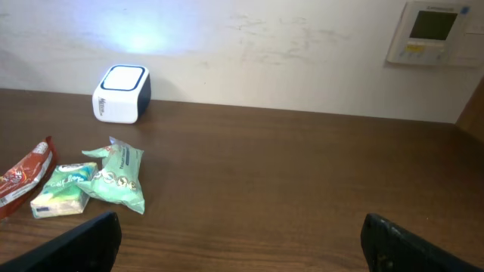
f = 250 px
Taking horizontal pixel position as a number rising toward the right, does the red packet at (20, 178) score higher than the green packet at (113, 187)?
No.
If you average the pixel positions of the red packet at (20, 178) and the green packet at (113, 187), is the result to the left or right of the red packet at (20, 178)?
Right.
